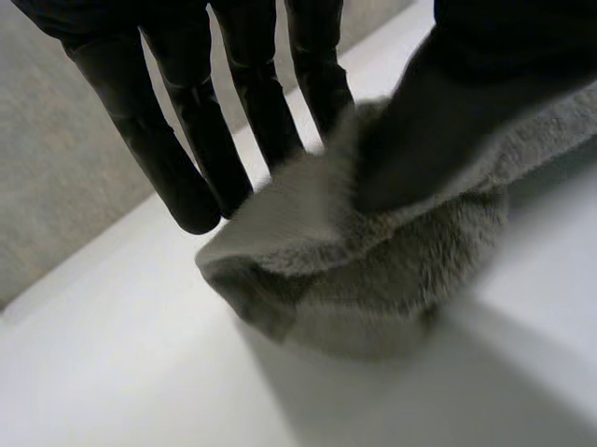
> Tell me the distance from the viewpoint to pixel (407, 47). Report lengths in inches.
18.9 inches.
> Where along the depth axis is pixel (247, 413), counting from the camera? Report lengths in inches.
6.8 inches.
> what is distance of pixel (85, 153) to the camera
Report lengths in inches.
21.9 inches.
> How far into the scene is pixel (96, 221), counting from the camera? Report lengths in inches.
23.3 inches.
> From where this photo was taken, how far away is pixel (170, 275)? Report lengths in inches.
12.6 inches.
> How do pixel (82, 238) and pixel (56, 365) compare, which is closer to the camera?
Pixel (56, 365).
